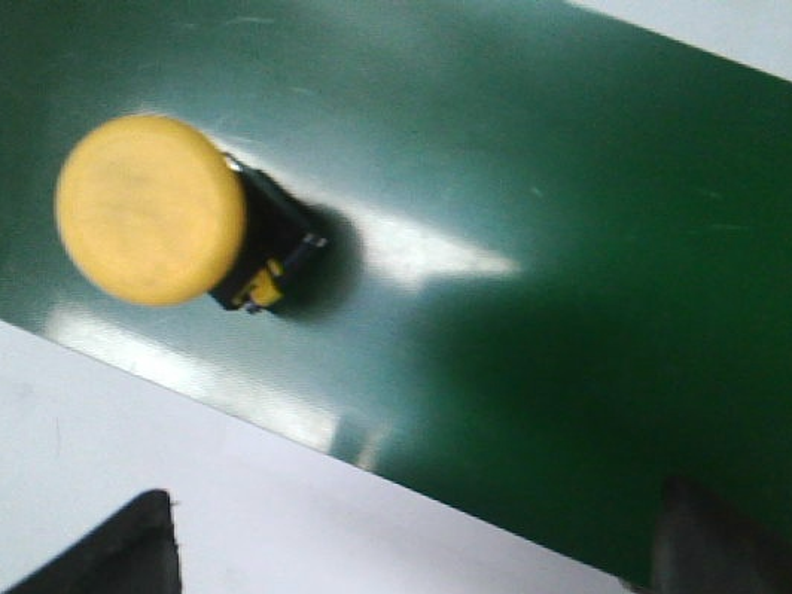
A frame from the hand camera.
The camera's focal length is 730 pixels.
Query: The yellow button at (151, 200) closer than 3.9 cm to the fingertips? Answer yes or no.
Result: No.
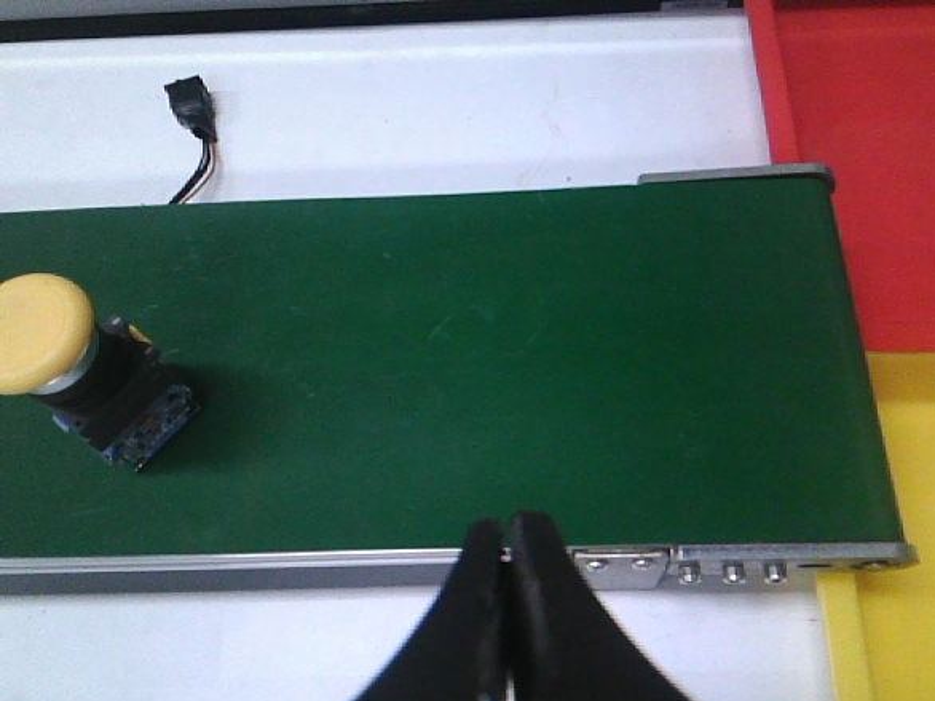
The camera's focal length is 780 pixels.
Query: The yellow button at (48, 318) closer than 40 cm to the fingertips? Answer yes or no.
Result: Yes.
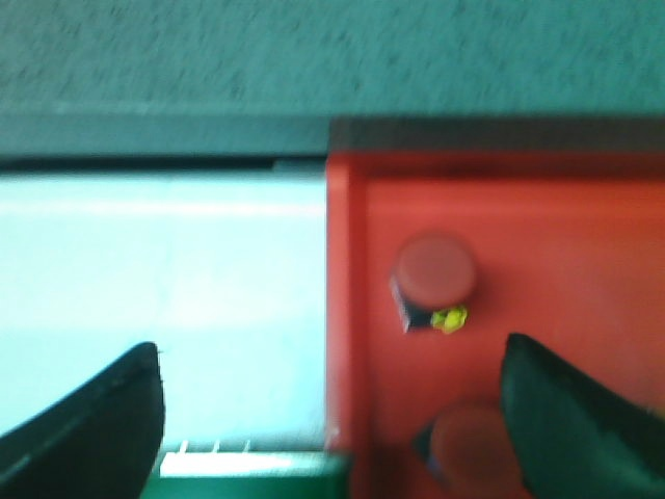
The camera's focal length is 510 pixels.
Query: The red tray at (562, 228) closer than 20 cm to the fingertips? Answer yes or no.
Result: No.
